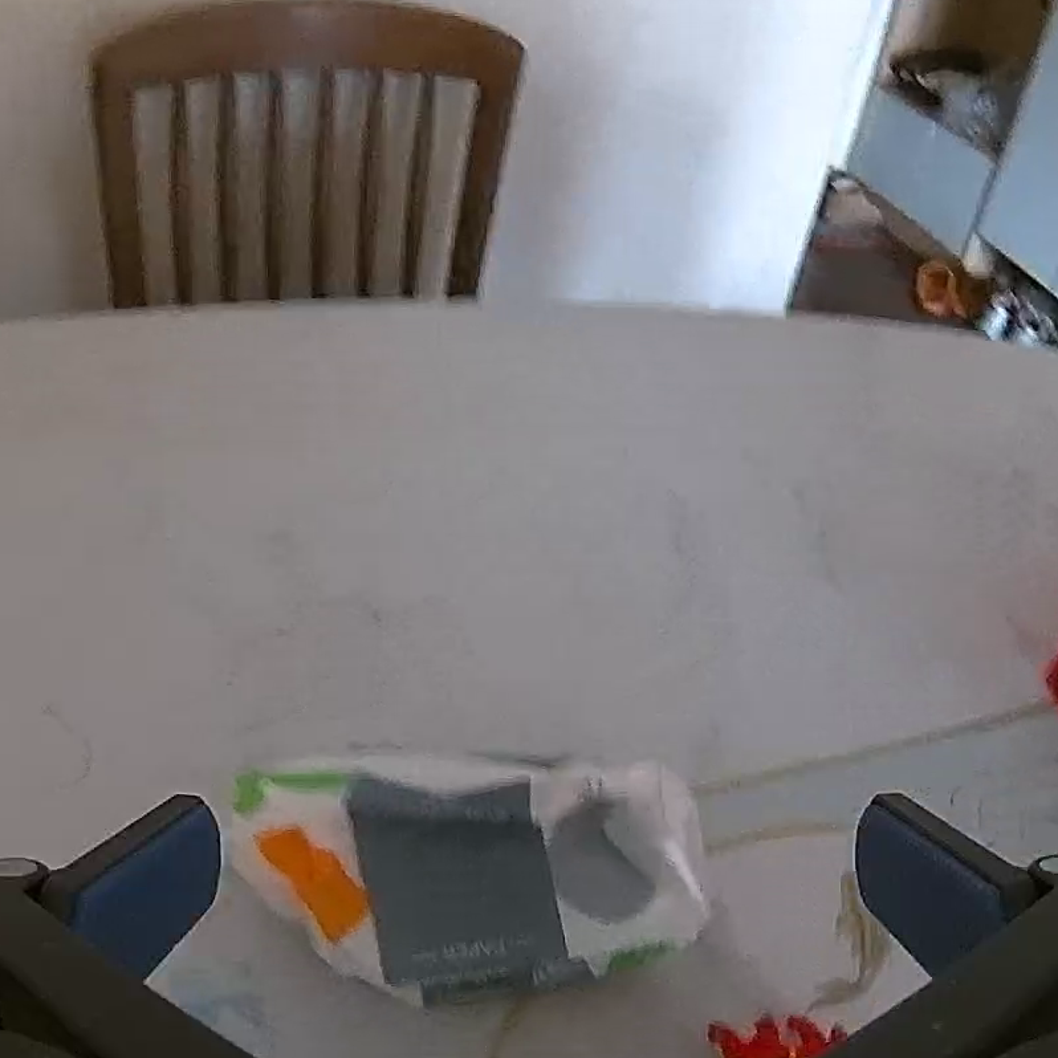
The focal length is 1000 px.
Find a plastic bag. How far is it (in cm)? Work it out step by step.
Pixel: (428, 877)
Opposite edges: (245, 879), (702, 879)
Apparent size = 702 - 245 = 457 px
Actual size ≈ 11.1 cm
Depth = focal length * actual size / apparent size = 1000 * 11.1 / 457 = 24.3 cm
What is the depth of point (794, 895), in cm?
28.3
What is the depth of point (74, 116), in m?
0.916
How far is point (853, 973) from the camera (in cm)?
26.6
